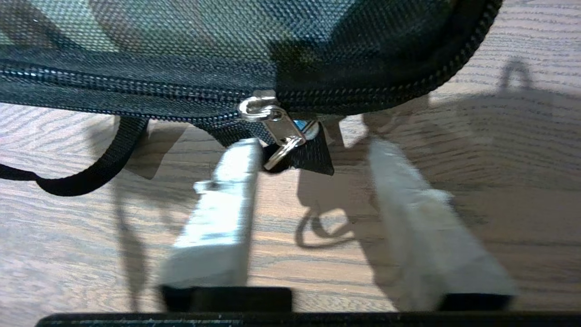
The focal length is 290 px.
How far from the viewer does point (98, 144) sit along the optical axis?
0.27 m

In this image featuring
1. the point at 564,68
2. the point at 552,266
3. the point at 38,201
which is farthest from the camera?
the point at 38,201

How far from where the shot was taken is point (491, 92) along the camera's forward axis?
8.48 inches

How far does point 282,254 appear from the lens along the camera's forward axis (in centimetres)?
28.0

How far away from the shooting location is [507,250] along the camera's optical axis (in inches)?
9.83

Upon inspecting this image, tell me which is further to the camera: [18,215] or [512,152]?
[18,215]

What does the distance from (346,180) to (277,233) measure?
8.2cm

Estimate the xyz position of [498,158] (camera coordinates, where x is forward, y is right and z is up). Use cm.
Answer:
(22.8, 16.3, 0.5)

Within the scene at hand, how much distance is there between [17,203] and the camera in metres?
0.30

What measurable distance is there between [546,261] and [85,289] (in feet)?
1.52

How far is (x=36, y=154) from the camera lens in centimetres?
28.1

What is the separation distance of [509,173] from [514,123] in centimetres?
4.1

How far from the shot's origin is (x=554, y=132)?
0.714 feet

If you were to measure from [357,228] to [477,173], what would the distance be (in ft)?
0.35

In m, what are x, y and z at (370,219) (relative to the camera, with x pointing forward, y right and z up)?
(0.258, 0.070, -0.048)

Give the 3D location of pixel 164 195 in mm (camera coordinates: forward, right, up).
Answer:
(277, -120, -29)

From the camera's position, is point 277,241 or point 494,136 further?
point 277,241

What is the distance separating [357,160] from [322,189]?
39mm

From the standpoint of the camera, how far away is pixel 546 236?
24.2 cm

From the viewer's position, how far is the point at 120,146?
9.84 inches

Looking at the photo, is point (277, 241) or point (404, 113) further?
point (277, 241)

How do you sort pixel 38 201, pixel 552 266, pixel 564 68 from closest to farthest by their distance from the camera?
1. pixel 564 68
2. pixel 552 266
3. pixel 38 201

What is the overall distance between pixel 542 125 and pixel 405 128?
10.0 centimetres
